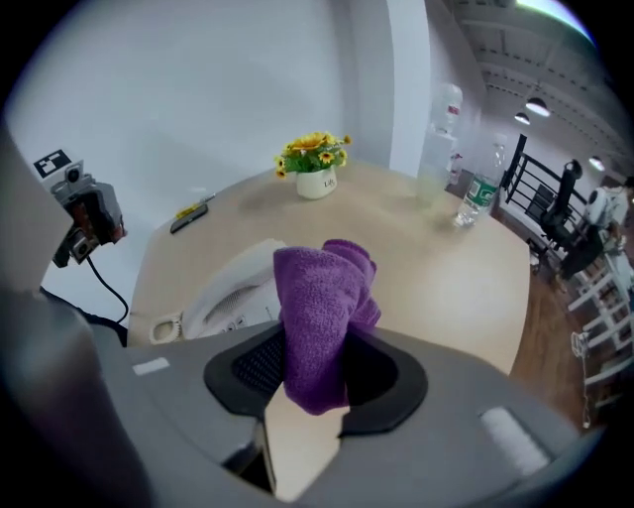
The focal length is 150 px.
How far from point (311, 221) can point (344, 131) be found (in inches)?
33.17

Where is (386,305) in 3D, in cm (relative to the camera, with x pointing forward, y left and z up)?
(20.4, -10.2, -8.1)

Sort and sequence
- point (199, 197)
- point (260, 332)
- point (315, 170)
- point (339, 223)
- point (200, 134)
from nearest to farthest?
1. point (260, 332)
2. point (339, 223)
3. point (315, 170)
4. point (200, 134)
5. point (199, 197)

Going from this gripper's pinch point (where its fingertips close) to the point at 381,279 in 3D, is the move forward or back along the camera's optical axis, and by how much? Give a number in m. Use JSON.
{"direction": "forward", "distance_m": 0.127}

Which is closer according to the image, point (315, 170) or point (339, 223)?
point (339, 223)

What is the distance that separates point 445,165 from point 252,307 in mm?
1718

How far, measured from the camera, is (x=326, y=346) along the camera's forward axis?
7.8cm

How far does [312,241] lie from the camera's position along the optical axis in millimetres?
311

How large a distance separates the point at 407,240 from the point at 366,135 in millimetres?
940

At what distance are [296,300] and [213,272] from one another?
295 millimetres

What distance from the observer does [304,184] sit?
1.311 ft

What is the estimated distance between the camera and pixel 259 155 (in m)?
0.629

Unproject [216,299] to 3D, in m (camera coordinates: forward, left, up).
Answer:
(0.158, 0.125, -0.060)

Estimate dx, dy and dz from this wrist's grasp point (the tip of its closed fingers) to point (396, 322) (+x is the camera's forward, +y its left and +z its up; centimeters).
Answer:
(7.8, -11.7, -4.9)

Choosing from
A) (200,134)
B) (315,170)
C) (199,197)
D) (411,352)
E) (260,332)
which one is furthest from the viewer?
(199,197)

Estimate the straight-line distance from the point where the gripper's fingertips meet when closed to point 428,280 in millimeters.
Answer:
223

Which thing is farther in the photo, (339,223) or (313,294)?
(339,223)

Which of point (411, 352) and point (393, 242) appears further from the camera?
point (393, 242)

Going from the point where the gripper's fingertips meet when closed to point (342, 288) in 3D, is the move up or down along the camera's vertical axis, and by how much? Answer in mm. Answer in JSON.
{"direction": "up", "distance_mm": 29}

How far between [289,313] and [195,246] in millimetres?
430

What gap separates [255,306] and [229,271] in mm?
53

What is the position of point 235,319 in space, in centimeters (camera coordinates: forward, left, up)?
(16.7, 10.6, -8.9)

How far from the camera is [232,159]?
567mm

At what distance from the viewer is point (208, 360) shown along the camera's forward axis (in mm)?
45

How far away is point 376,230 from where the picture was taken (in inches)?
12.17

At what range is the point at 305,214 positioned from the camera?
37.8cm

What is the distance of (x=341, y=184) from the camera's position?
0.473 meters
